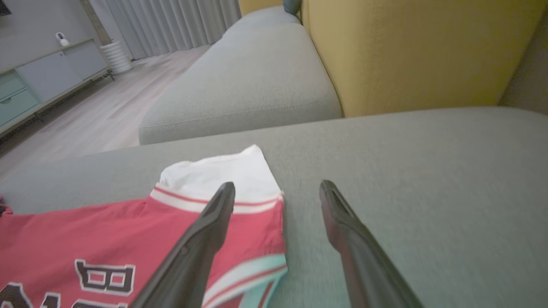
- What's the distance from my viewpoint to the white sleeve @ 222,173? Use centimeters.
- Somewhere near 25.9 centimeters.
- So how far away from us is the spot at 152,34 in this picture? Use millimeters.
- The spot at 152,34 sits about 3245 millimeters away.
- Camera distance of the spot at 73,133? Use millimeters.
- Approximately 1532 millimeters.
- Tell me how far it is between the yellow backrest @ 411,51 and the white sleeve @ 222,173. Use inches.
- About 15.0 inches apart.
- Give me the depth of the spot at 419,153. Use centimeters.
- I'd estimate 24.8 centimeters.
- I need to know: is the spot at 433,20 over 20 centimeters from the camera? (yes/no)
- yes
